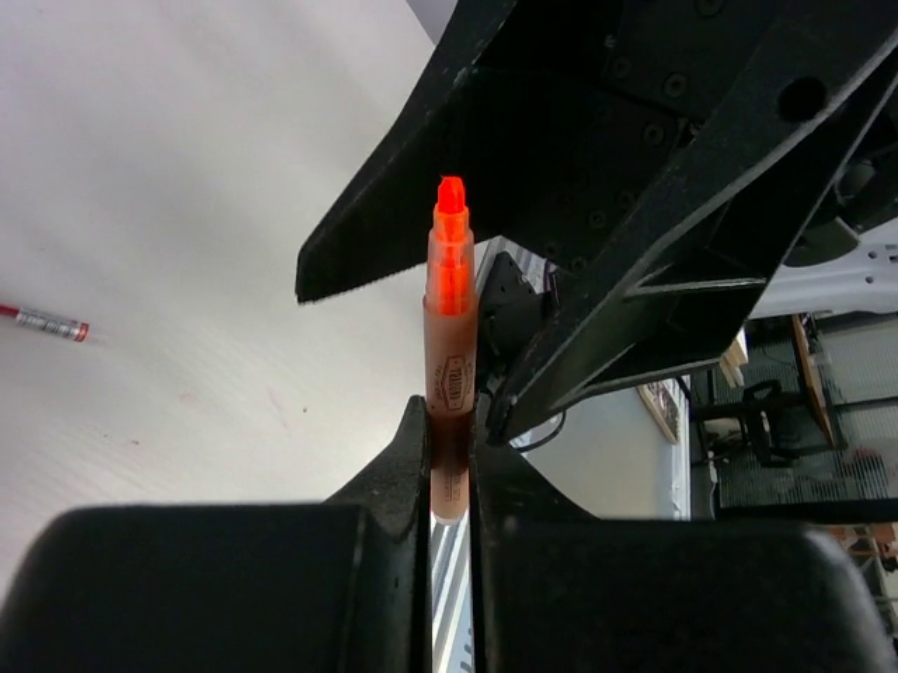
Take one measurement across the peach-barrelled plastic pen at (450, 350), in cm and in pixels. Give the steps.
Physical span ≈ 1.0 cm
Endpoints: (425, 350), (474, 350)
Apparent span = 474 − 425 = 49 px
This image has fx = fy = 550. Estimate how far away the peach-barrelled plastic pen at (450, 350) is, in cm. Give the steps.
Depth = focal length × physical span ÷ apparent span = 550 × 1.0 ÷ 49 = 11.2 cm
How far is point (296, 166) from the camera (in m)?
0.371
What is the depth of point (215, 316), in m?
0.296
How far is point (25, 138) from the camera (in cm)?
24.2
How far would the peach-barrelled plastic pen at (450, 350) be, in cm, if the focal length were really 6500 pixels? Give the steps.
Depth = focal length × physical span ÷ apparent span = 6500 × 1.0 ÷ 49 = 132.7 cm
